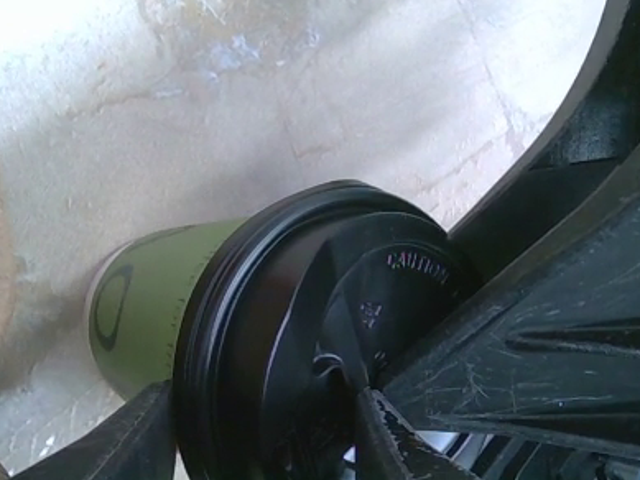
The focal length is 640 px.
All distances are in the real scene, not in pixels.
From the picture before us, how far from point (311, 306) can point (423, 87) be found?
8.56 inches

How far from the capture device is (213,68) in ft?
0.813

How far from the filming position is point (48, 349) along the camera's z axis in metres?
0.211

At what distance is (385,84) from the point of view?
30.6 centimetres

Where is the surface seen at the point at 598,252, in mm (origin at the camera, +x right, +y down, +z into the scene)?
(56, 3, 132)

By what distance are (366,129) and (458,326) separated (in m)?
0.172

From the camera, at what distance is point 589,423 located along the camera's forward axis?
0.142m

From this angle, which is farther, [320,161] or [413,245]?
[320,161]

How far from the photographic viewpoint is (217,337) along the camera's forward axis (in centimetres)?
13.0

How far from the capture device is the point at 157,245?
194 millimetres

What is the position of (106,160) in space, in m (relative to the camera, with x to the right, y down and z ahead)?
(-0.074, -0.027, 0.222)

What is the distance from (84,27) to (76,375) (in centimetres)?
11.8

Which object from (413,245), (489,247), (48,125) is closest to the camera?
(413,245)

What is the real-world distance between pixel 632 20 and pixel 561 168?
4.0cm

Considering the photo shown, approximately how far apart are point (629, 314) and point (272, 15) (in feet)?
0.612

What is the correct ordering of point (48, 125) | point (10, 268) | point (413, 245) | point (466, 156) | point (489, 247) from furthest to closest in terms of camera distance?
1. point (466, 156)
2. point (48, 125)
3. point (489, 247)
4. point (413, 245)
5. point (10, 268)

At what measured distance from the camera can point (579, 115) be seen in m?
0.175

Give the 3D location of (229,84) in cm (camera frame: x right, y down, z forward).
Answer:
(-3.5, -6.0, 25.3)

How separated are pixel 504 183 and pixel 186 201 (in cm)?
11.8

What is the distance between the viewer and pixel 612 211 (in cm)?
12.5

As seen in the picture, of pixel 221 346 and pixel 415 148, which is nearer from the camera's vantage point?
pixel 221 346

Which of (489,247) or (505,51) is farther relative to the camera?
(505,51)

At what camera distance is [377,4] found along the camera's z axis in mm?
301
